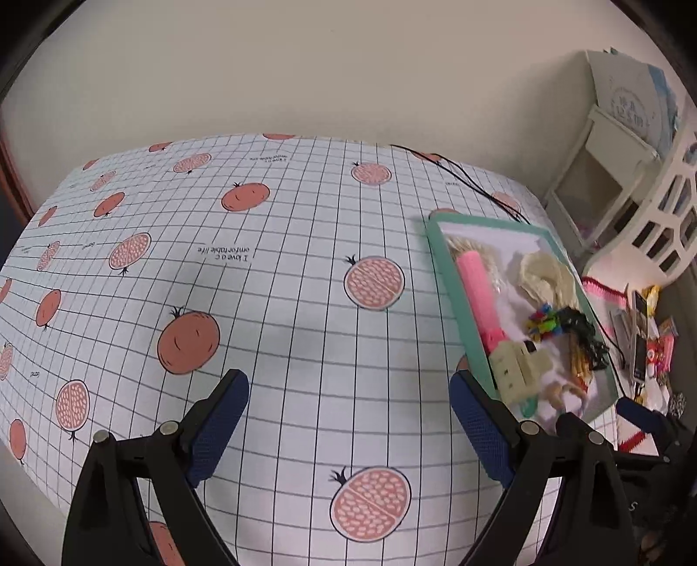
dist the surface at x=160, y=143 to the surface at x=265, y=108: 29.5 cm
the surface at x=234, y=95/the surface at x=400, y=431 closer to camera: the surface at x=400, y=431
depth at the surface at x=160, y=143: 45.8 cm
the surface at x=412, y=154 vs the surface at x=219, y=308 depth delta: 21.0 cm
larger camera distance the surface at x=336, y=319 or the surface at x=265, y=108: the surface at x=265, y=108
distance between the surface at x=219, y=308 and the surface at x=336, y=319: 11.7 cm
